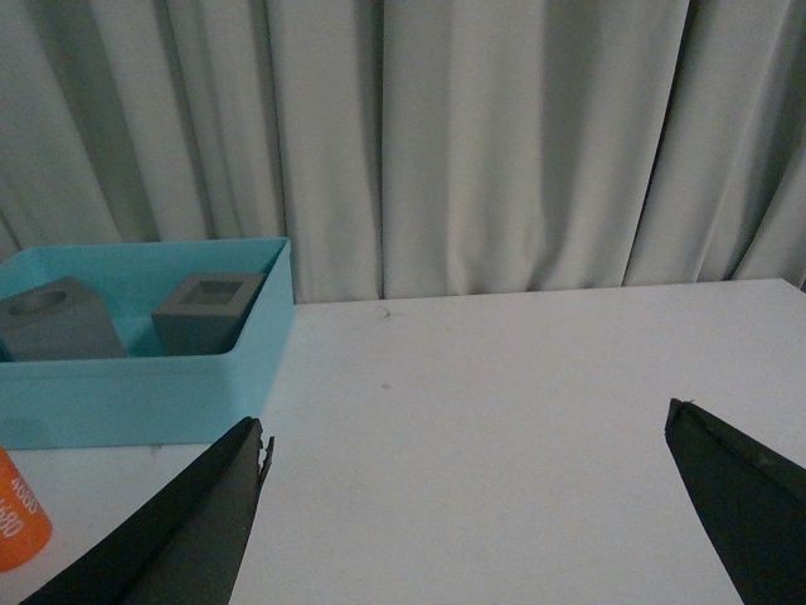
What is the vector from the point where the gripper's fingertips close together to the orange cylinder? Camera axes: x forward, y left, z up. Unit: centimetres.
24.9, 27.3, -13.2
